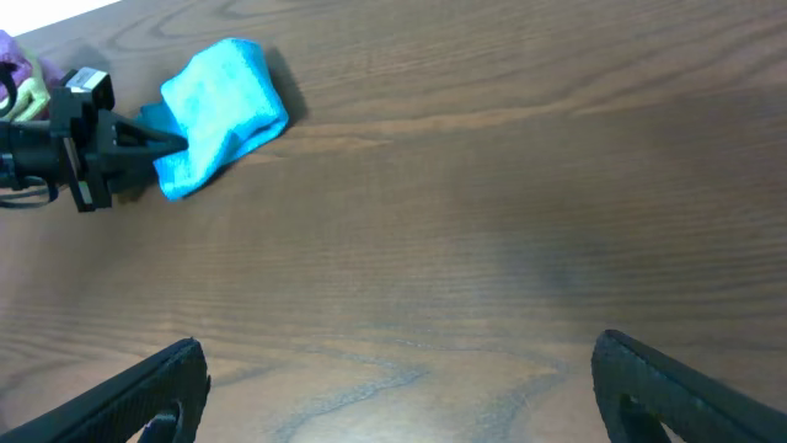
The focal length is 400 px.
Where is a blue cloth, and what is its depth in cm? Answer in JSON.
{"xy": [219, 108], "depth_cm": 36.6}
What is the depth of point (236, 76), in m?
0.367
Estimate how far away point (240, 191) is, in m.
0.371
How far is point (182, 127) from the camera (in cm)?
38.1
